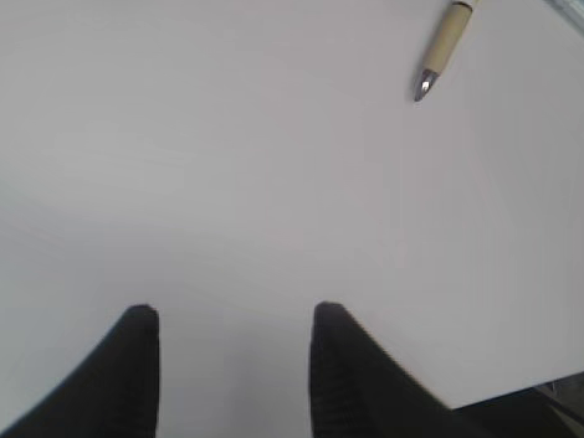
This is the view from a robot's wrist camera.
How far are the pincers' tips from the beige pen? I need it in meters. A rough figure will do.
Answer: approx 0.24m
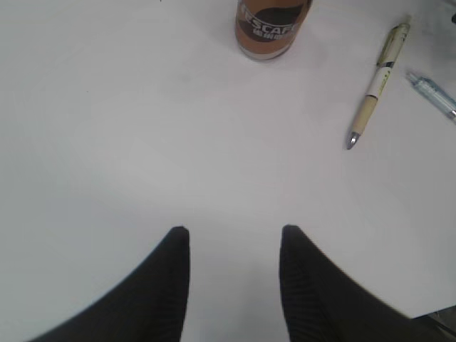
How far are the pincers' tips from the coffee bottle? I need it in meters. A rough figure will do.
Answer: approx 0.21m
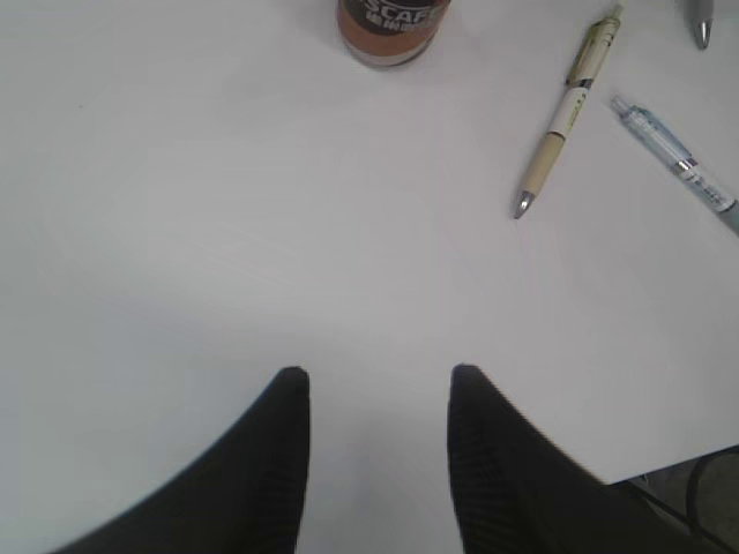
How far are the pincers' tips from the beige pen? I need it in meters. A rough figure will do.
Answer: approx 0.30m
